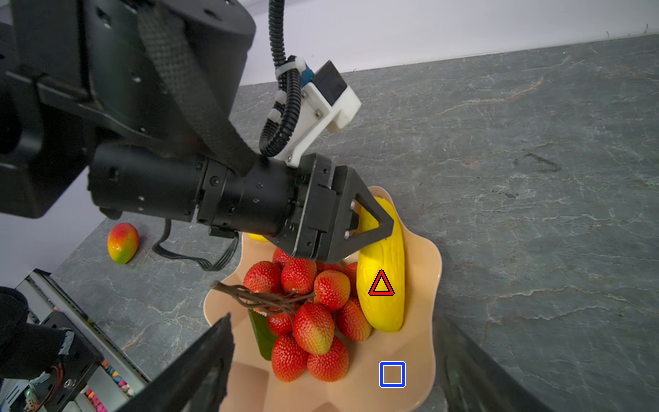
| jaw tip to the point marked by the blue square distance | 5.6 inches |
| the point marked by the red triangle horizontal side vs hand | right |
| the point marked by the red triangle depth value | 8.2 inches |
